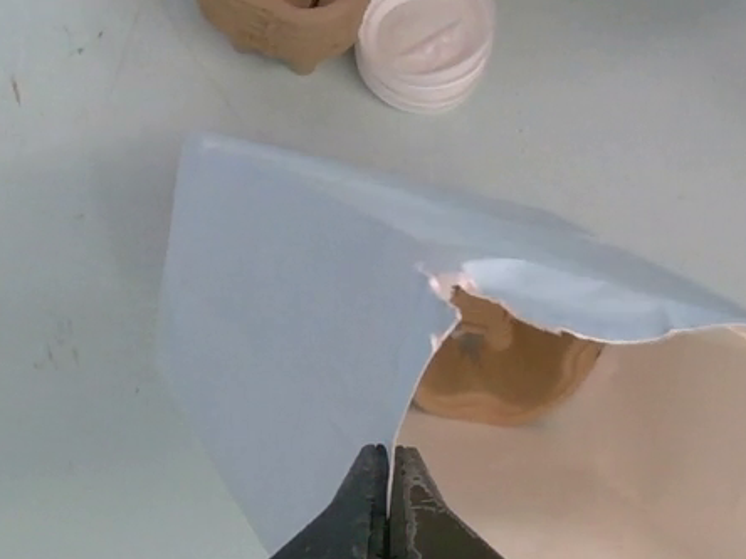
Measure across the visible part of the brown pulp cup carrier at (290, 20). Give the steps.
Real size: about 9.3 cm
Endpoints: (209, 20), (360, 20)
Size in pixels = 360 - 209 = 151 px
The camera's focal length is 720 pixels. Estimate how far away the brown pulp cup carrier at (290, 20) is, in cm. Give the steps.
Distance from the camera = focal length * real size / size in pixels = 720 * 9.3 / 151 = 44.3 cm
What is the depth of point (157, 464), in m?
0.41
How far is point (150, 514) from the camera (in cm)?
40.3
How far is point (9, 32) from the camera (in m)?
0.47
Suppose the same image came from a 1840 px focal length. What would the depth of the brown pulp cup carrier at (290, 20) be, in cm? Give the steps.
Distance from the camera = focal length * real size / size in pixels = 1840 * 9.3 / 151 = 113.3 cm
